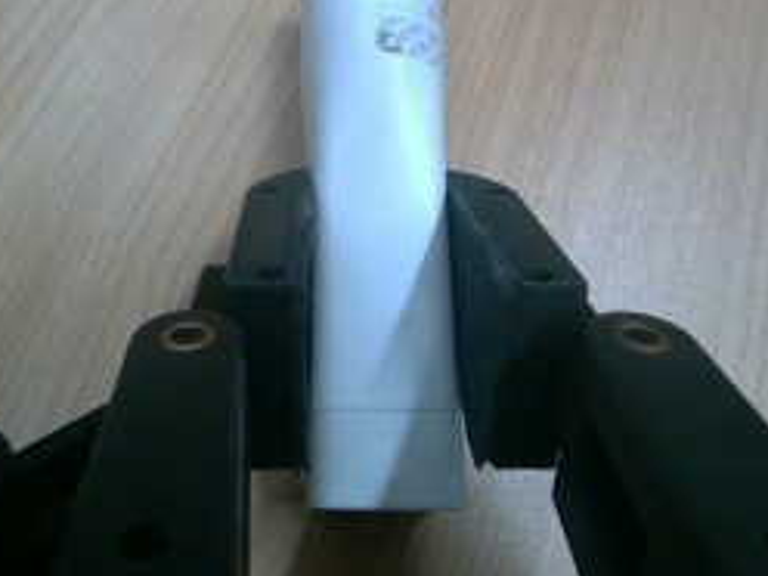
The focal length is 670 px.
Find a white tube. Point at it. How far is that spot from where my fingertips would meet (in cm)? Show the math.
Where the fingertips would meet: pixel (374, 249), depth ≈ 11.2 cm
White tube: pixel (379, 224), depth ≈ 8.7 cm
Ahead = object depth − fingertip depth = 8.7 − 11.2 = -2.5 cm
Right of the fingertips ≈ -0.2 cm
Down from the fingertips ≈ -0.5 cm
Distance = √(ahead² + right² + down²) = √((-2.5)² + (-0.2)² + (-0.5)²) = 2.6 cm
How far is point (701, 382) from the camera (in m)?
0.063
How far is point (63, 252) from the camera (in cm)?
11.1
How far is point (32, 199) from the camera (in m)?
0.114
